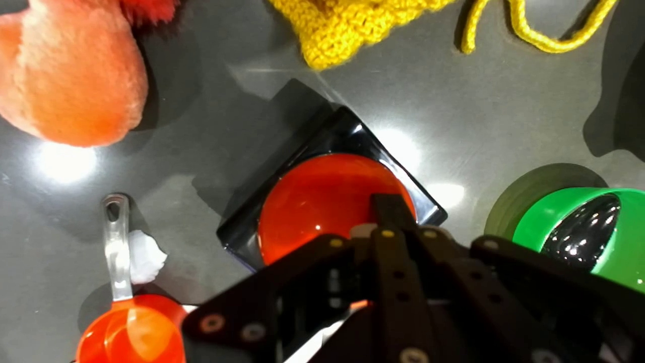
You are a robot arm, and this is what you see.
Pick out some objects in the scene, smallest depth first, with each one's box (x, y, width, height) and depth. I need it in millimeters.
- orange plush toy: [0, 0, 178, 147]; 191 mm
- black square bowl: [217, 103, 230, 168]; 214 mm
- yellow knitted cloth: [269, 0, 349, 70]; 239 mm
- white paper scrap: [128, 230, 39, 54]; 288 mm
- orange measuring cup: [76, 194, 110, 169]; 295 mm
- green cup: [512, 188, 133, 105]; 315 mm

